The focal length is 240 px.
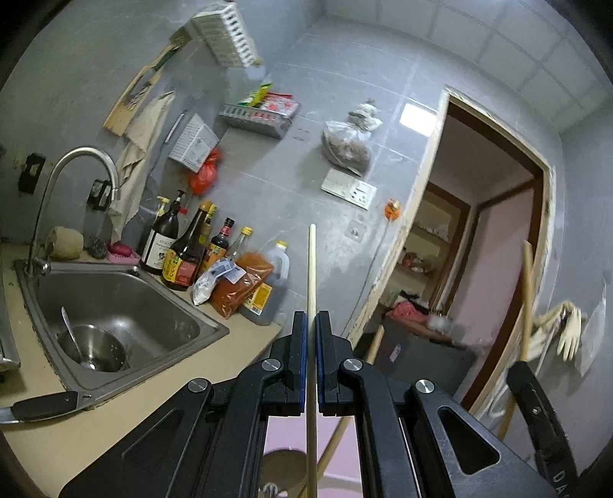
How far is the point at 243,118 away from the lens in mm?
694

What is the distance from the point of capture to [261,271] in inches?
25.92

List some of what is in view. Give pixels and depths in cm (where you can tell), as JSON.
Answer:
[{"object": "knife handle", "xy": [46, 406]}, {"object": "spoon", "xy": [70, 330]}, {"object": "bowl", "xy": [92, 345]}, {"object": "thin pale chopstick", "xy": [311, 268]}, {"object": "steel sink", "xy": [161, 303], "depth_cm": 51.0}]

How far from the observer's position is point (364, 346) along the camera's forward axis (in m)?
1.615

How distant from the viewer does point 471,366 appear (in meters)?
1.021

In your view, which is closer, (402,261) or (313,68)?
(313,68)

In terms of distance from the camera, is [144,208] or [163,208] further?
[163,208]

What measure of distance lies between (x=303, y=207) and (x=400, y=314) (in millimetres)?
1339

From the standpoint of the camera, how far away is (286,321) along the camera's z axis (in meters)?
0.752

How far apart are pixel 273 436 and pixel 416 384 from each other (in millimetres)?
290

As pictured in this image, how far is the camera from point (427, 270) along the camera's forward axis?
197.0 centimetres

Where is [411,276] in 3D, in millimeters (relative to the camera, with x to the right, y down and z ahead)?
(951, 161, 2007)

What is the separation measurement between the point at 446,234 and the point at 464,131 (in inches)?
38.94

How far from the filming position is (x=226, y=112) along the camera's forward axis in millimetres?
700

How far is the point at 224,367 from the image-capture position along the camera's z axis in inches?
14.66

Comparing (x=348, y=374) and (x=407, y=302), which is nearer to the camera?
(x=348, y=374)

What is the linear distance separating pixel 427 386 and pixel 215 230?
829 millimetres

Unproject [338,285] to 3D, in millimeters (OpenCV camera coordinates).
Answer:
(96, 85, 744)
